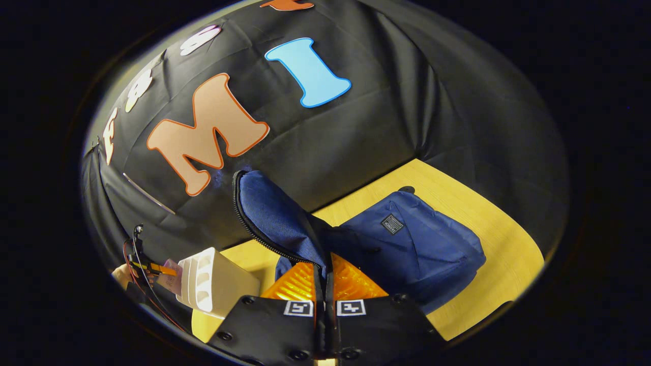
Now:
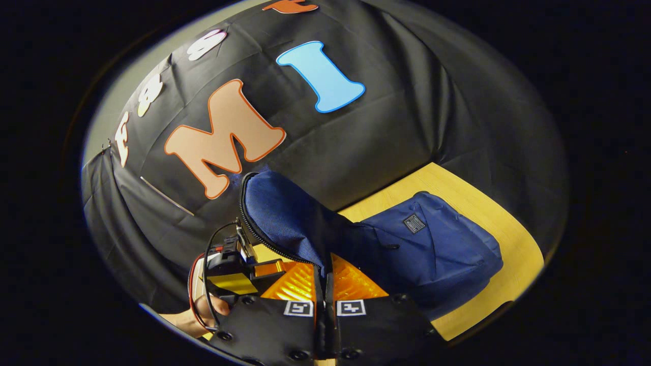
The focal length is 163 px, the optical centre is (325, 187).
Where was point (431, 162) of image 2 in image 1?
[415, 159]
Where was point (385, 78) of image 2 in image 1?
[372, 75]
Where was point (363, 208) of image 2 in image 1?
[347, 204]
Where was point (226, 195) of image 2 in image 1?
[206, 192]
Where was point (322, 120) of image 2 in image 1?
[306, 115]
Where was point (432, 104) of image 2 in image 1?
[417, 102]
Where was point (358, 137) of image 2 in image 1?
[342, 132]
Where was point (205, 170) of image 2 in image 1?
[186, 166]
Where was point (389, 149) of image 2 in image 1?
[373, 145]
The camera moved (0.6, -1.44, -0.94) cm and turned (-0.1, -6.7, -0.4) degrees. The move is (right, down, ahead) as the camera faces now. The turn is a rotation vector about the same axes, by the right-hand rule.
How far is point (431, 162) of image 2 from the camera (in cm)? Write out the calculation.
In image 1: (415, 159)
Lens distortion: too large to triangulate
Depth by eye ~ 49.9 cm
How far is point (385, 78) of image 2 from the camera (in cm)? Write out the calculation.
In image 1: (372, 75)
Lens distortion: too large to triangulate
Depth by eye ~ 34.6 cm
